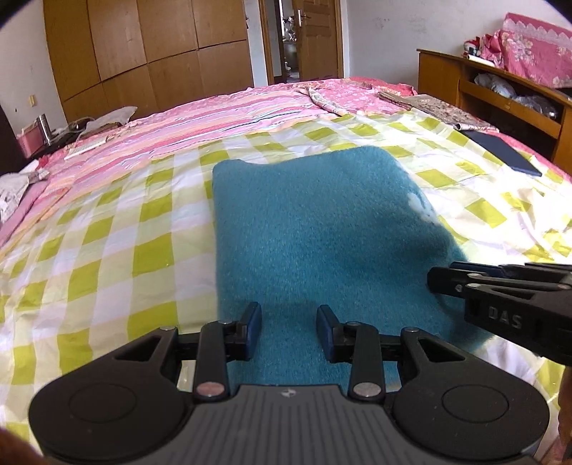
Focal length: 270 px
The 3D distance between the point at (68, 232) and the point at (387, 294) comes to 50.4 centimeters.
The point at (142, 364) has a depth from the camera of 6.4 centimeters.
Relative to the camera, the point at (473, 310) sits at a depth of 11.3 centimeters.
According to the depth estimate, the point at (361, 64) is 239.6 centimeters from the camera.
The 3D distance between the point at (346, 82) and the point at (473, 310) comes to 131.0 centimeters.
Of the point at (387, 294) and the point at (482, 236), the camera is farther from the point at (482, 236).
